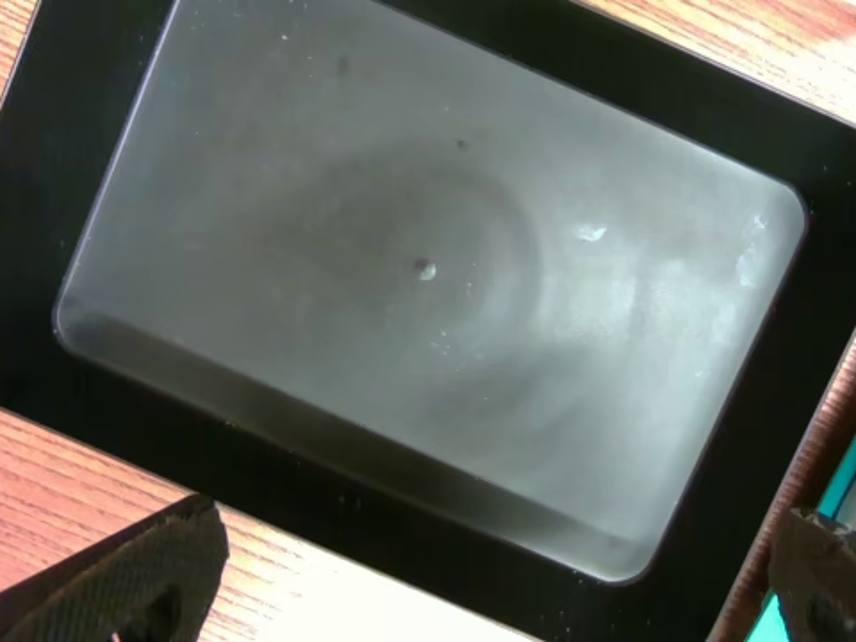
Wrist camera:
The left-right offset of the black tray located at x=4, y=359 with respect to the end effector is 0.173 meters left.
In the pointing direction, the distance still to close between the jaws and the black tray is 0.103 meters.
